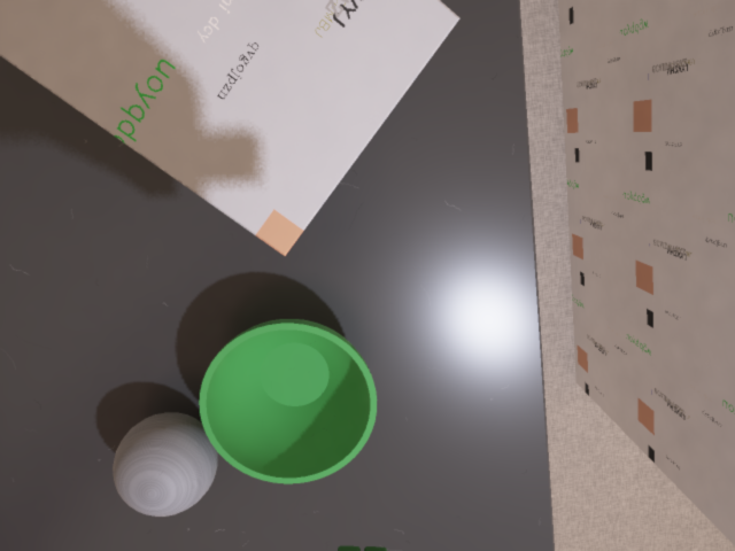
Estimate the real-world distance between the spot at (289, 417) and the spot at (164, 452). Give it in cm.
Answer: Approximately 7.5 centimetres.
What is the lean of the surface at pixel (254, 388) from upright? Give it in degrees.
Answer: Approximately 48 deg.
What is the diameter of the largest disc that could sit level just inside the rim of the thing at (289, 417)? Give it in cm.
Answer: Approximately 8.8 centimetres.
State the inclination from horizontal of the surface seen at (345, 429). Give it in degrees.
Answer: Approximately 64 deg.
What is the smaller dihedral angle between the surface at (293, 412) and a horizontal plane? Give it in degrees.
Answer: Approximately 41 deg.
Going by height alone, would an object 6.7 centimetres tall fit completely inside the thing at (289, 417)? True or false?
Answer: False.
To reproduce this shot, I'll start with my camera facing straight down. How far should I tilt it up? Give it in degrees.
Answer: Approximately 15 deg.
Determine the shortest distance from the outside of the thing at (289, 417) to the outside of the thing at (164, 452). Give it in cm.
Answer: Approximately 1.0 centimetres.
